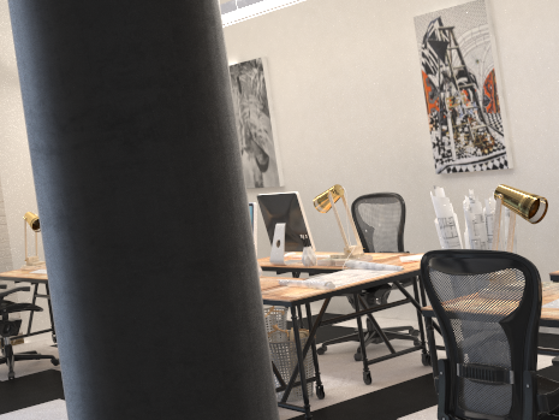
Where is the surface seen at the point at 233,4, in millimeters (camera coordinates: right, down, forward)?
(-299, -1347, 6915)

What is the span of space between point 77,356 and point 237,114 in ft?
25.0

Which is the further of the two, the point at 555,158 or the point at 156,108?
the point at 555,158

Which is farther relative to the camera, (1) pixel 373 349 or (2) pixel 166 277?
(1) pixel 373 349

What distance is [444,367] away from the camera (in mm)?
4117

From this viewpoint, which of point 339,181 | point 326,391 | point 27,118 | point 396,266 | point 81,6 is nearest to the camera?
point 81,6

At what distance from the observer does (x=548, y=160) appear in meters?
7.13

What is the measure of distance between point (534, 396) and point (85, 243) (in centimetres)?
193

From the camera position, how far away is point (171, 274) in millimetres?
2477

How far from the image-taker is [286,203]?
7172 mm

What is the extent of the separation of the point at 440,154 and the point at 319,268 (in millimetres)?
1610

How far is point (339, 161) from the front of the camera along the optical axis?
8.98m

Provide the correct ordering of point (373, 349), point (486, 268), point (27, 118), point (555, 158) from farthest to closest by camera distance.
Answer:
point (373, 349)
point (555, 158)
point (486, 268)
point (27, 118)

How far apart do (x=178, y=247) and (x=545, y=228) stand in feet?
17.0

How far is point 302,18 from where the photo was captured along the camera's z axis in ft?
29.8

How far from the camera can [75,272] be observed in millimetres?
2516

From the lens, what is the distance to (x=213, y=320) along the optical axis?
8.27 ft

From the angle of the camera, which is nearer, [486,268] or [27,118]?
[27,118]

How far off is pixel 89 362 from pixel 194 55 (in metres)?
0.76

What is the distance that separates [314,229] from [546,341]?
9.15ft

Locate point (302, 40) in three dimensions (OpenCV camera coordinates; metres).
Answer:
(0.20, -1.46, 9.13)

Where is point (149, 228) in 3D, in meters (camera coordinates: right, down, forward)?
(-0.30, 0.04, 2.46)

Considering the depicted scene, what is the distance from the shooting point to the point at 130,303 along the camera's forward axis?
247cm
